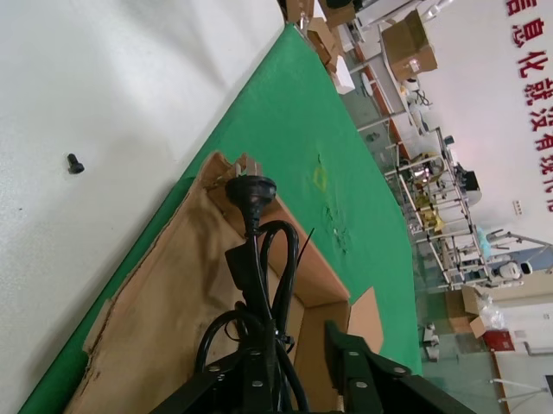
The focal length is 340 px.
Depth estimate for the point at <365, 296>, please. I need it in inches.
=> 14.7 in
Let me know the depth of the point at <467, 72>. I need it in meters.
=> 4.365 m
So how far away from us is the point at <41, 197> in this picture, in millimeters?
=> 186 mm
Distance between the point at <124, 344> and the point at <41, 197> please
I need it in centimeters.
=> 9.5 cm
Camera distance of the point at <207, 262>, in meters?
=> 0.265 m
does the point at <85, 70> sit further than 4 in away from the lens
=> yes
